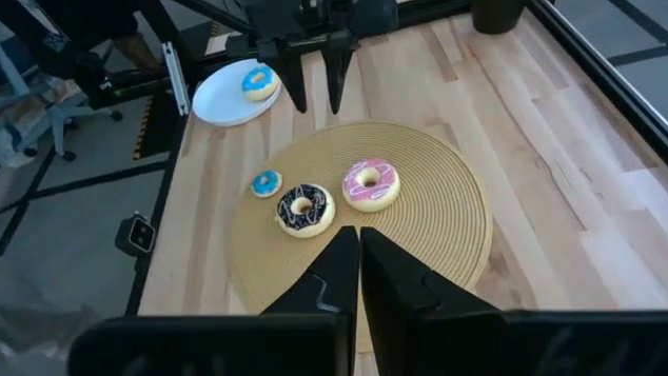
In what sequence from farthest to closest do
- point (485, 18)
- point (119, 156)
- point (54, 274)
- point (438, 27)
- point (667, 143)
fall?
point (119, 156), point (54, 274), point (438, 27), point (485, 18), point (667, 143)

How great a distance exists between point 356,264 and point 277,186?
0.465 meters

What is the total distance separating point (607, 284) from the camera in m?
0.366

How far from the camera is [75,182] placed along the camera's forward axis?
6.619ft

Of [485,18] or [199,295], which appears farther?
[485,18]

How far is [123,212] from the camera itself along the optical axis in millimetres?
1773

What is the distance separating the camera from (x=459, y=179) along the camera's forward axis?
18.92 inches

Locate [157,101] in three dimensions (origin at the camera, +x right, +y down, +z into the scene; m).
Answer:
(-1.219, -0.596, 2.339)

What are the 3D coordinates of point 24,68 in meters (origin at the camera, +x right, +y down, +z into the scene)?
(-1.727, -0.664, 1.876)

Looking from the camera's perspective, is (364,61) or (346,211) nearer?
(346,211)

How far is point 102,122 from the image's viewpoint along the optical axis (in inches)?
92.48

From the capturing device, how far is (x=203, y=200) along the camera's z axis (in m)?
0.572

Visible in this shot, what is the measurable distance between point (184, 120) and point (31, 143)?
241.4cm

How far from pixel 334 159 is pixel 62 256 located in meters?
1.807

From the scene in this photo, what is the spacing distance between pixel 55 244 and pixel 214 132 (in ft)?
5.474

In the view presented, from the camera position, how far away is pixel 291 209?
484 millimetres

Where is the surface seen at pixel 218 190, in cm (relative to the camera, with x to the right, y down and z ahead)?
(-19.5, 0.4, 57.6)

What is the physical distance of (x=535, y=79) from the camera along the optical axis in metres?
0.562

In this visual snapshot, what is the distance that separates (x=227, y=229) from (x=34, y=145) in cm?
267.3

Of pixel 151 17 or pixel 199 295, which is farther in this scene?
pixel 151 17

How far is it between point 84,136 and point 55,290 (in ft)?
3.872

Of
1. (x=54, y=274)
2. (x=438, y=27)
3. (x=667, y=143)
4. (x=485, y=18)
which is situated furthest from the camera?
(x=54, y=274)

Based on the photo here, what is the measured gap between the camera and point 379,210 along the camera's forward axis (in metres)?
0.477
